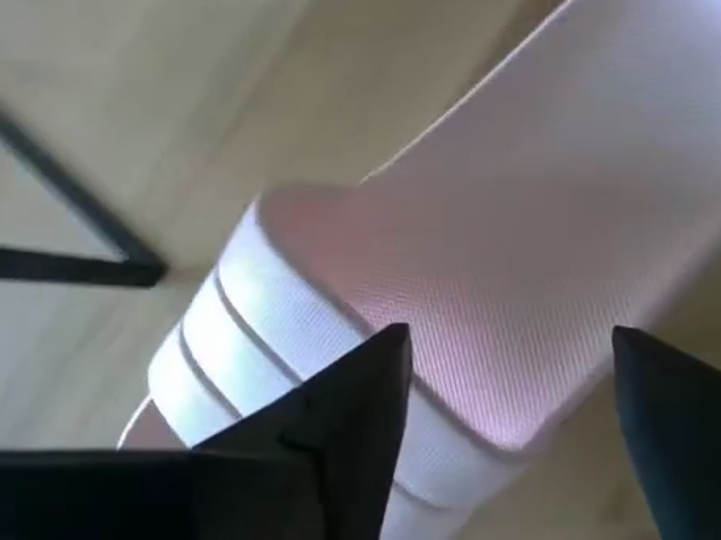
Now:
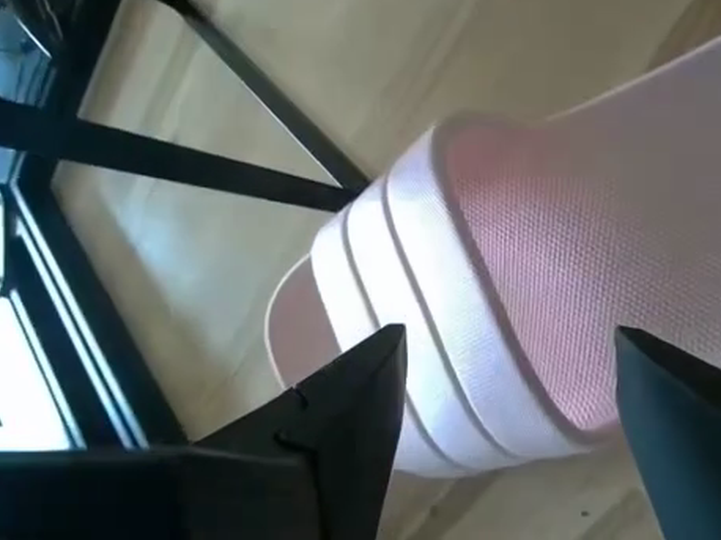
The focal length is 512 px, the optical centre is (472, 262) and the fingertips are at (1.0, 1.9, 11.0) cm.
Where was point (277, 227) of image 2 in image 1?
[35, 305]
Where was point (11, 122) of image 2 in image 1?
out of view
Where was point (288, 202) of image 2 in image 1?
[46, 279]
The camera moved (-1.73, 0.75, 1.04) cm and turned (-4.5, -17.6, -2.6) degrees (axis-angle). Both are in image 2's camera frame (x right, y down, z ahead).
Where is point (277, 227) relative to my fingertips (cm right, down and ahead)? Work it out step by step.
Match in image 1: (35, 305)
Lens distortion: small, but there's too little parallax to triangulate reliably
Estimated depth ~ 24.8 cm
Right of the camera = (x - centre x) * depth / focal length = (277 - 472) * 24.8 / 512 = -9.4 cm
Down from the camera = (y - centre y) * depth / focal length = (227 - 262) * 24.8 / 512 = -1.7 cm
From the fingertips = (right, down, depth) - fingertips = (-9.4, -1.7, 24.8) - (1.0, 1.9, 11.0) = (-10.4, -3.6, 13.8) cm
Between the fingers? no
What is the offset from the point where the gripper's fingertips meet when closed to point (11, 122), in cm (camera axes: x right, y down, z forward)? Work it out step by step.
Match in image 1: out of view, so can't triangulate
Estimated depth ~ 10.4 cm
Right of the camera = (x - centre x) * depth / focal length = (11 - 472) * 10.4 / 512 = -9.4 cm
Down from the camera = (y - centre y) * depth / focal length = (122 - 262) * 10.4 / 512 = -2.8 cm
From the fingertips = (right, down, depth) - fingertips = (-9.4, -2.8, 10.4) - (1.0, 1.9, 11.0) = (-10.4, -4.7, -0.6) cm
Between the fingers? no
